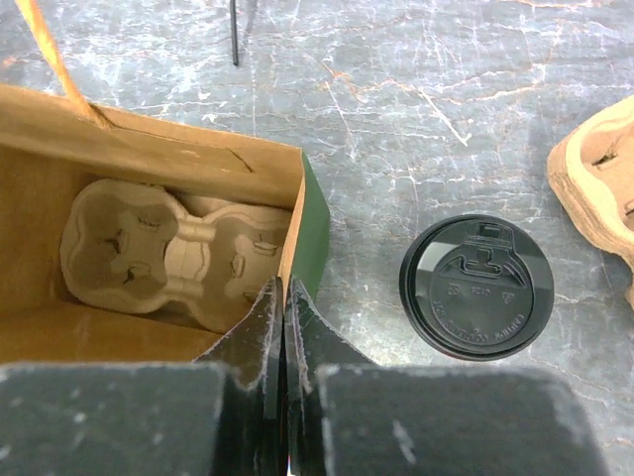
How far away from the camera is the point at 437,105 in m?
0.40

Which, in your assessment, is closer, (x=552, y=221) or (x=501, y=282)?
(x=501, y=282)

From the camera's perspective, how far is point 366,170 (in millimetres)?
398

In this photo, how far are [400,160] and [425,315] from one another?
0.601ft

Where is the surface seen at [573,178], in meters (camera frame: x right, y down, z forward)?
(0.181, -0.042, 0.314)

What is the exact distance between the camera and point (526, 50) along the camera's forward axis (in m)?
0.41

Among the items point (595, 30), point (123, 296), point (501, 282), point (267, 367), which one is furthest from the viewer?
point (595, 30)

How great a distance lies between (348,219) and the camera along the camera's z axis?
1.284 ft

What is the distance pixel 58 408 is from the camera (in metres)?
0.03

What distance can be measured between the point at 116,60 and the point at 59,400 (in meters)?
0.49

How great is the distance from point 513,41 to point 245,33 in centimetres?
25.8

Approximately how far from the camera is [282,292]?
0.429ft

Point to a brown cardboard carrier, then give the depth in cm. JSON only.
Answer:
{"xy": [168, 253], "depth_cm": 31.6}

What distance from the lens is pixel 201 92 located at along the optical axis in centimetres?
42.2

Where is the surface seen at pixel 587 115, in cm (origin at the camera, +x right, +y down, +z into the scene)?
(24.0, -10.9, 39.4)

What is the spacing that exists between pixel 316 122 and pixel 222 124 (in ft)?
0.30

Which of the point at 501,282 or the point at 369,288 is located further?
the point at 369,288

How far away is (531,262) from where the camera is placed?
255 millimetres
